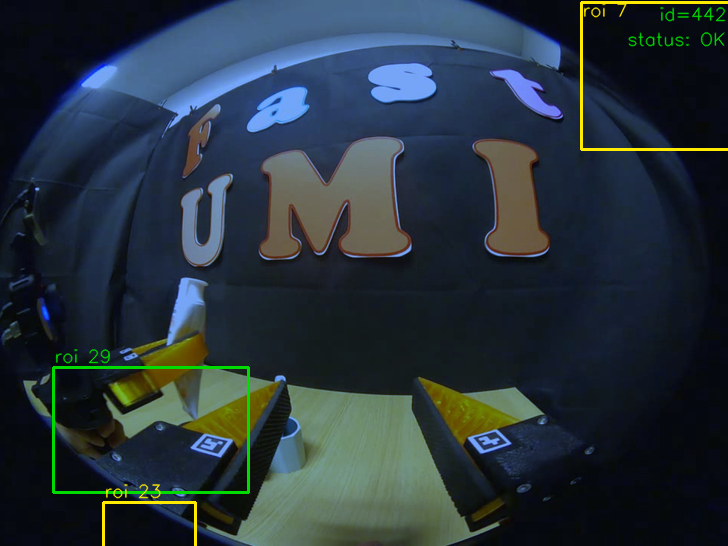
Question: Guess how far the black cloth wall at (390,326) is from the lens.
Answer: 20.8 inches

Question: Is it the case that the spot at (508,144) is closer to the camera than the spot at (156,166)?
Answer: Yep

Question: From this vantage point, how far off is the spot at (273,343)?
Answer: 23.4 inches

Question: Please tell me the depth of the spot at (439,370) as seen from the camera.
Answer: 20.0 inches

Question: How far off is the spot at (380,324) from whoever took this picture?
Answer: 20.9 inches

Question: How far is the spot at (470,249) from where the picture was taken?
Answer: 19.0 inches

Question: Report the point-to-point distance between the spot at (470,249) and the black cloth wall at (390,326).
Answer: 9.9 inches

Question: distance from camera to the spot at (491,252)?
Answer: 18.6 inches

